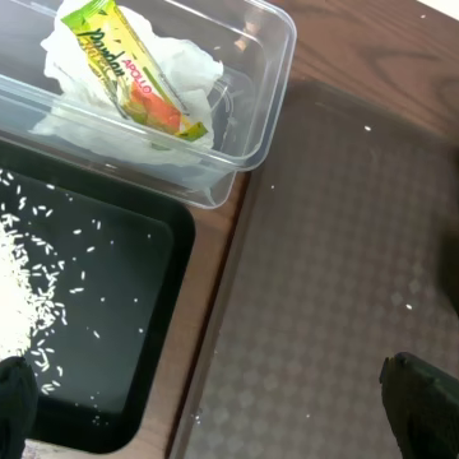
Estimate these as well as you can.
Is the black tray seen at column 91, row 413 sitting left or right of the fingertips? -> left
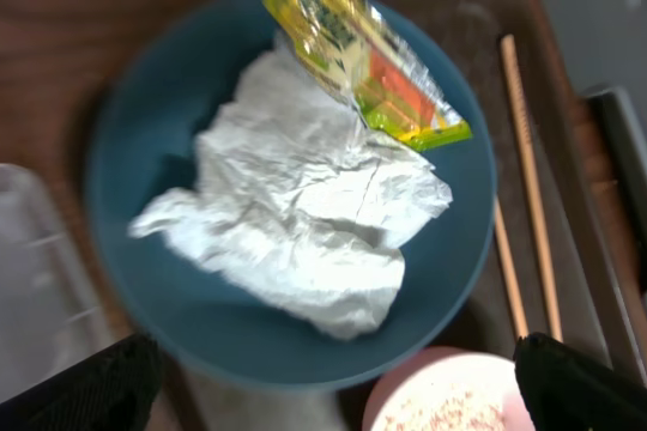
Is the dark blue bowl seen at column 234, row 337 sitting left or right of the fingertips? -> left
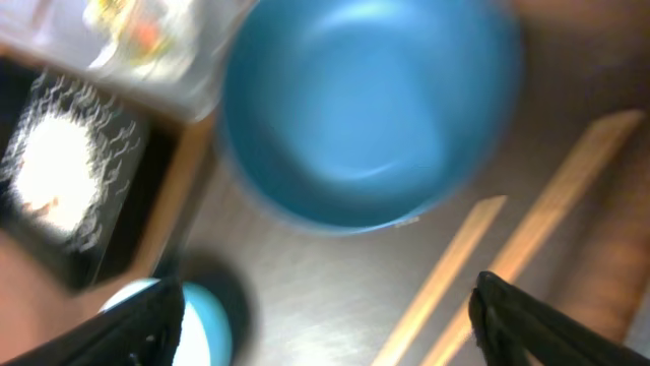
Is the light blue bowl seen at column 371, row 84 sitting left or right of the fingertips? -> right
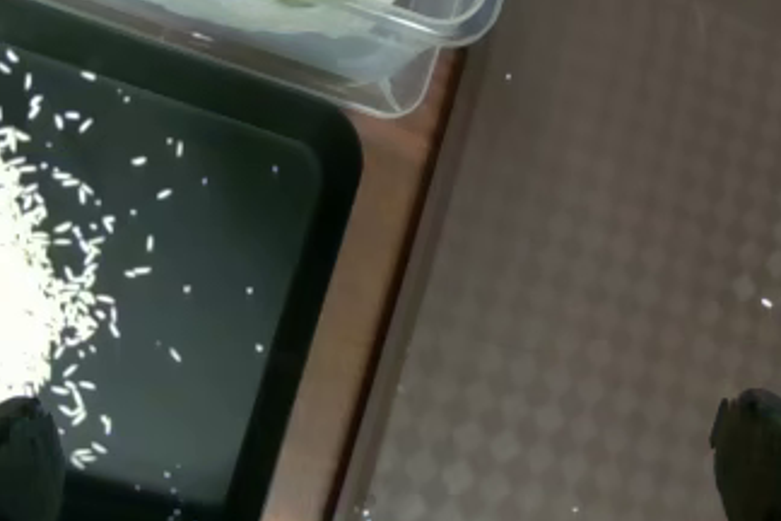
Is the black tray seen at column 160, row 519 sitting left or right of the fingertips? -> left
